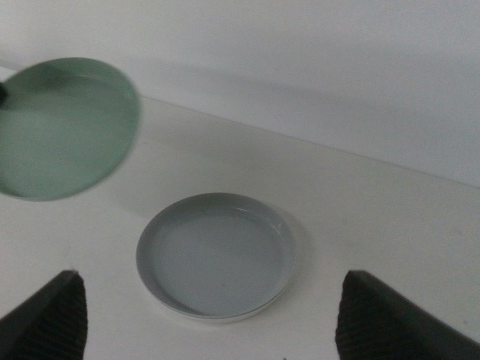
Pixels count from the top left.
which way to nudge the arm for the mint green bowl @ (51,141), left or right Left
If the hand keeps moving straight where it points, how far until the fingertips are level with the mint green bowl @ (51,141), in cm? Roughly 35.5 centimetres
